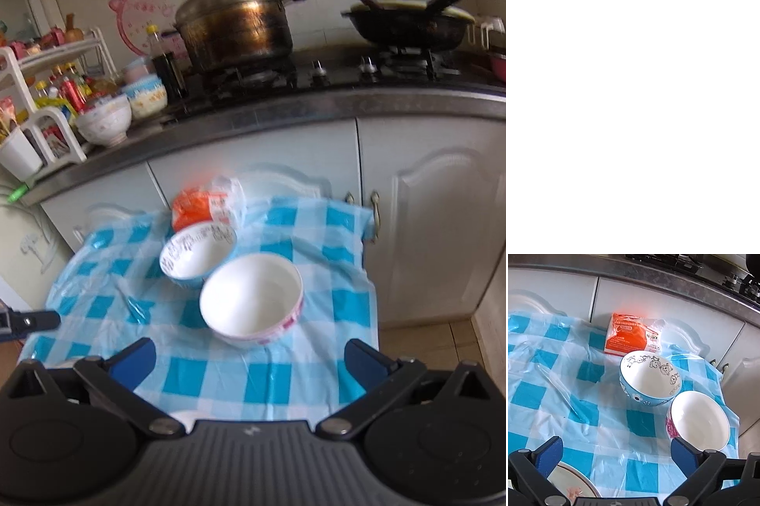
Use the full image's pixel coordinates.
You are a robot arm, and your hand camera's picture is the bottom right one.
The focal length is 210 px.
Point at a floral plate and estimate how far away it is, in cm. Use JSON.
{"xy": [571, 483], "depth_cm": 23.3}
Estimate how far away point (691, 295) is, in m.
0.40
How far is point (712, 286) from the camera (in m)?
0.39
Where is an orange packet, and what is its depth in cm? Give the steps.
Location: (627, 335)
Opposite edges: (607, 332), (659, 341)
Size in pixels = √((659 − 607)² + (341 − 332)²) = 53 px
Physical size ≈ 11.3 cm
Distance from the camera = focal length × physical size ÷ size in pixels = 210 × 11.3 ÷ 53 = 44.8 cm
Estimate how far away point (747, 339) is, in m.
0.49
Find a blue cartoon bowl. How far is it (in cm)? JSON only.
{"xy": [650, 379], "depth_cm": 41.2}
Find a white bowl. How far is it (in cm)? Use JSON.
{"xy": [699, 422], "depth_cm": 35.5}
